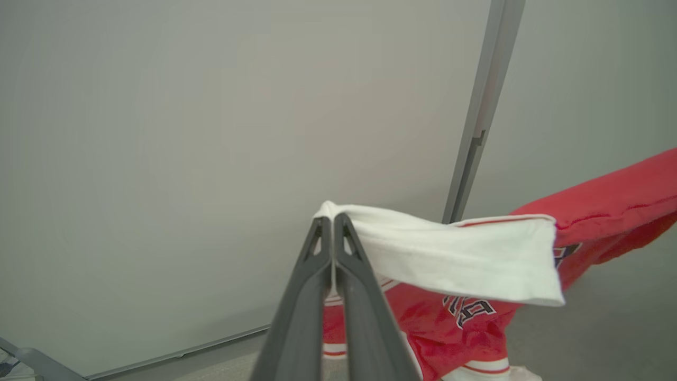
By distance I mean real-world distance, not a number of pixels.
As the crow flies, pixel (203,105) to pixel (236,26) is 3.5 inches.
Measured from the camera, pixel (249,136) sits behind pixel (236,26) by 2.2 inches.
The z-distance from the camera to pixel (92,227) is 12.4 inches.
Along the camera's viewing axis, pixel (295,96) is 12.2 inches out.
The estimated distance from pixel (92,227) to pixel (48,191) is 2.4 inches.
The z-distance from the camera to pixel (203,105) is 11.2 inches.
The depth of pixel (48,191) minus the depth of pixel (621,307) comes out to -3.4 inches.
